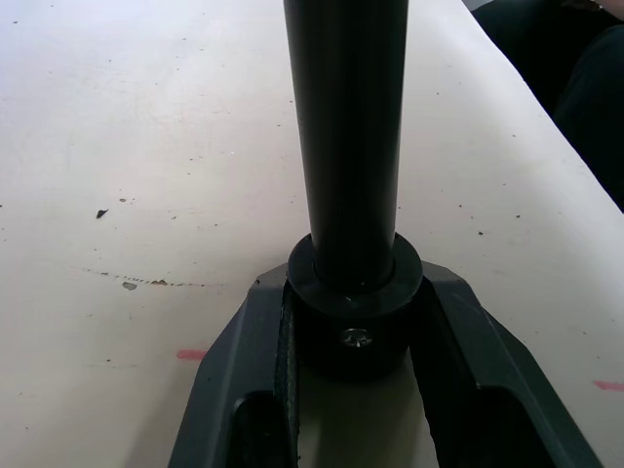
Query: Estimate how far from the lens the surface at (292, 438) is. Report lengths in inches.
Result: The camera is 2.5 inches from the surface at (292, 438).
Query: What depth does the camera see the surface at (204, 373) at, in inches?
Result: It's 2.4 inches away.
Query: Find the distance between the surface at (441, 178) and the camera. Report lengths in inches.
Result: Roughly 5.7 inches.
